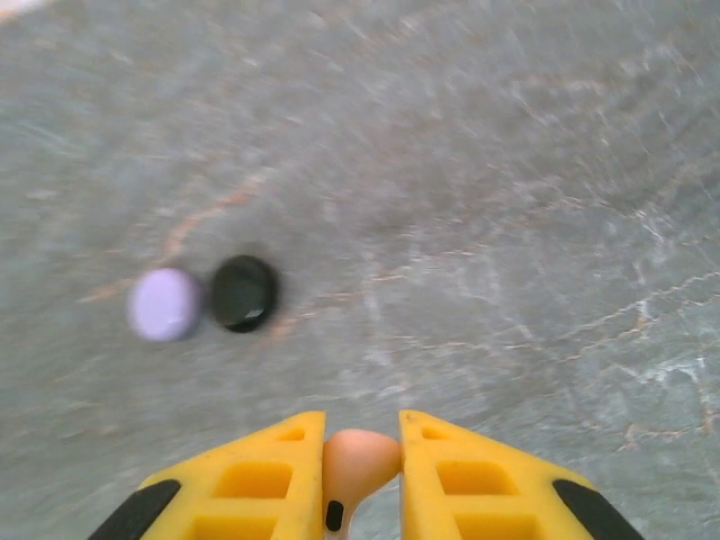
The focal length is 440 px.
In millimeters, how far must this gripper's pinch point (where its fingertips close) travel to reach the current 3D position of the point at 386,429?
156

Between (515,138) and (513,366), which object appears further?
(515,138)

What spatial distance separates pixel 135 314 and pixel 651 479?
1.011 ft

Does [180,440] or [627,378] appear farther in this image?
[180,440]

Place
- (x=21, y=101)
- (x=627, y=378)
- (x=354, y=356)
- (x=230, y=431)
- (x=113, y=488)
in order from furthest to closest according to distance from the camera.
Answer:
1. (x=21, y=101)
2. (x=113, y=488)
3. (x=230, y=431)
4. (x=354, y=356)
5. (x=627, y=378)

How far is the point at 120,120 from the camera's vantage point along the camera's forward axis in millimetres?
369

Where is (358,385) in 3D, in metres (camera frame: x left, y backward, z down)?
(0.004, -0.249, 0.068)

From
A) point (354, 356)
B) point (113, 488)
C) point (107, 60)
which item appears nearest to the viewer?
point (354, 356)

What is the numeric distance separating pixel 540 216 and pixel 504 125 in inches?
2.25

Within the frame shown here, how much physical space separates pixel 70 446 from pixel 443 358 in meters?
0.287

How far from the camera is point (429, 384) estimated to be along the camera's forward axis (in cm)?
23.5

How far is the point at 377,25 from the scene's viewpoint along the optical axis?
11.43 inches

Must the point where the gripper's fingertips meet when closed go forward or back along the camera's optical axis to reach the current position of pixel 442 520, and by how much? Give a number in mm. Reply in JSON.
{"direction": "back", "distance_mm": 38}

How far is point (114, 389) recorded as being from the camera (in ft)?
1.038

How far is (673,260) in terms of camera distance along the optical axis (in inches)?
8.04

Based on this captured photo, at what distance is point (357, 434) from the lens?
0.288 feet

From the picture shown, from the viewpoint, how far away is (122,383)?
315 mm

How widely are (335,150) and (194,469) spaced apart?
9.52 inches

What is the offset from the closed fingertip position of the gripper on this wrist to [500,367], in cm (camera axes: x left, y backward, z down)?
(-6.9, -13.0, 1.6)

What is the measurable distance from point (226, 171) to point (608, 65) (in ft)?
0.807

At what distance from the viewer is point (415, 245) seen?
25.2 cm

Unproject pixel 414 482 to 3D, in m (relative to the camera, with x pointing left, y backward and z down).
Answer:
(-0.007, -0.064, 0.032)

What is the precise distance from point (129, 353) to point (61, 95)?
0.267m

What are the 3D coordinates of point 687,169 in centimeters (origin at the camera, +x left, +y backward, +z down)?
(-15.5, -20.9, -4.7)

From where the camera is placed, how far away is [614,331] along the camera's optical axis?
8.18 inches

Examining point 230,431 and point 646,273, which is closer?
point 646,273

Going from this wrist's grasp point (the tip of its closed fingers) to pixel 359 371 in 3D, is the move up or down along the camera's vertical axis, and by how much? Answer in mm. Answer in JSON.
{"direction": "down", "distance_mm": 25}
